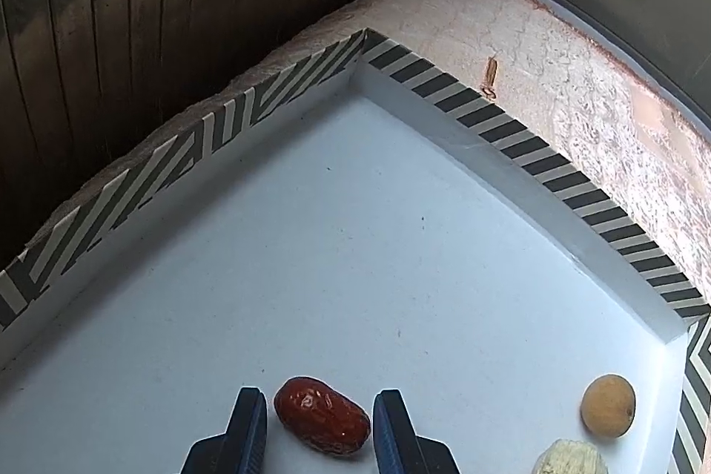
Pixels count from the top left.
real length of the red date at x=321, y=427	1.1 inches.
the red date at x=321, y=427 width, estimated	0.7 inches.
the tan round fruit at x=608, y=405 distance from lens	5.7 inches.
